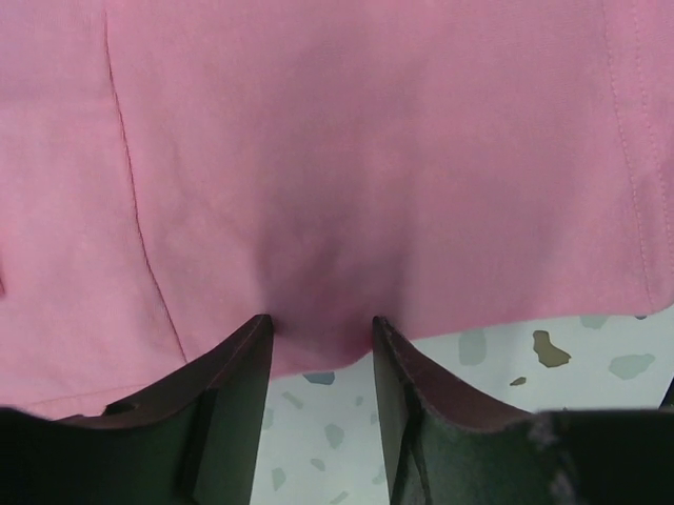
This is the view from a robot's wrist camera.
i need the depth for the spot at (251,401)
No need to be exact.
approximately 11 cm
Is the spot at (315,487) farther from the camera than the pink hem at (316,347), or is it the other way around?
the spot at (315,487)
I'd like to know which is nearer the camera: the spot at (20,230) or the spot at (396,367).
the spot at (396,367)
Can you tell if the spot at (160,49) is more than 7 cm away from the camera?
yes
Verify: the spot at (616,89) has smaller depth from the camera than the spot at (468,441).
no
